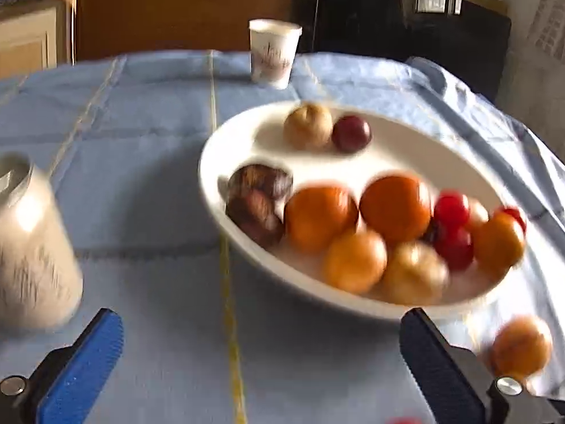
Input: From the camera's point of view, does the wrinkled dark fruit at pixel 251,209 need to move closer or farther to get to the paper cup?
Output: Farther
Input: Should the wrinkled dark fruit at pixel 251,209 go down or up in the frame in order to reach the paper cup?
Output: Up
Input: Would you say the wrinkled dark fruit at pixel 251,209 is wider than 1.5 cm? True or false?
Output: True
